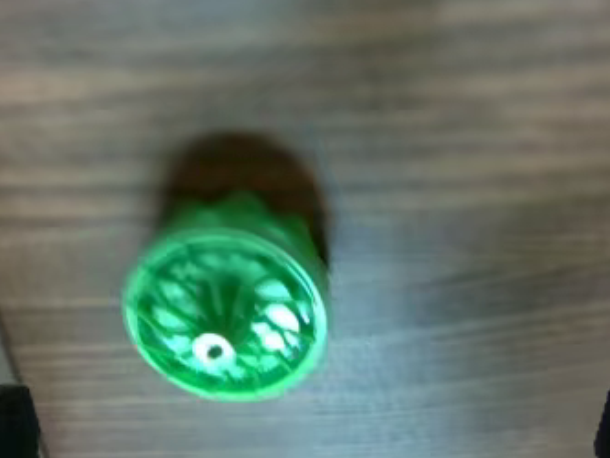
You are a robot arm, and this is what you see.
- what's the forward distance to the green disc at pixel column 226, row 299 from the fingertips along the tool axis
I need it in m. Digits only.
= 0.048
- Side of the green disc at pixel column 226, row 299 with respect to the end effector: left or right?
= left
